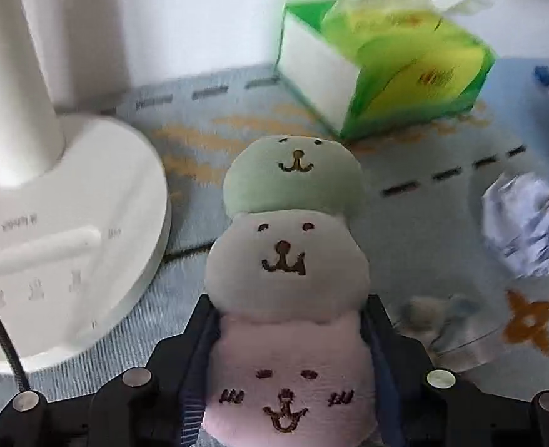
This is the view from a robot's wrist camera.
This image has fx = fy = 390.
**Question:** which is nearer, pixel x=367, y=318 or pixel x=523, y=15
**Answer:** Pixel x=367, y=318 sits closer.

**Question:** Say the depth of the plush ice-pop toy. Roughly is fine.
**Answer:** It's roughly 95 mm from the lens.

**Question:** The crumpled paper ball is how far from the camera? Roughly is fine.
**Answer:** The crumpled paper ball sits about 147 mm away.

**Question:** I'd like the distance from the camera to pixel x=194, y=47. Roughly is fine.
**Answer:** It's about 238 mm away.

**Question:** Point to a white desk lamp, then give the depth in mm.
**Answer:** x=35, y=240, 148 mm

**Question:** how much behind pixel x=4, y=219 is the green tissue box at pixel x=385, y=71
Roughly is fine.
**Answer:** 34 mm behind.

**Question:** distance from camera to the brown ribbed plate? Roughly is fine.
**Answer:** I don't see any brown ribbed plate in this image.

